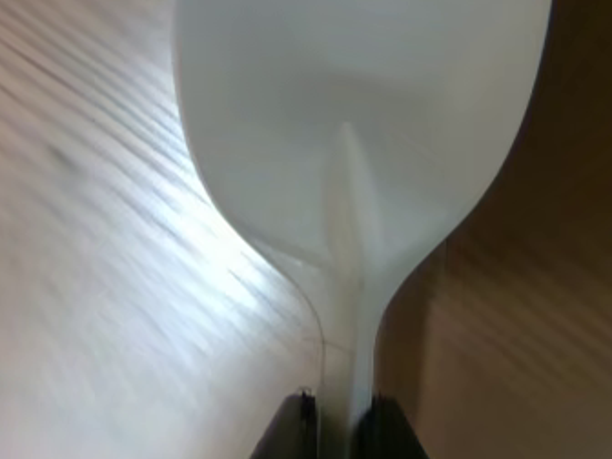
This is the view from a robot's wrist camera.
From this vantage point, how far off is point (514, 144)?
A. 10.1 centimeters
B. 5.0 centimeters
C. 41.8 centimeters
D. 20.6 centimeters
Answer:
A
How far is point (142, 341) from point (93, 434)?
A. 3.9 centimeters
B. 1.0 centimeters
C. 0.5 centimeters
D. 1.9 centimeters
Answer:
A
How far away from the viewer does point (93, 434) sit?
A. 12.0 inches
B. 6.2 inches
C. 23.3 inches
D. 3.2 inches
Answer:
B
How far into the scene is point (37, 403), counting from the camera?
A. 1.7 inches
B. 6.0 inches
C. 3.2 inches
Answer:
B
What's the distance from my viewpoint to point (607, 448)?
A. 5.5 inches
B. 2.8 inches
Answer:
A
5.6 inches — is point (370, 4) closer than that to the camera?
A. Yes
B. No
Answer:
A
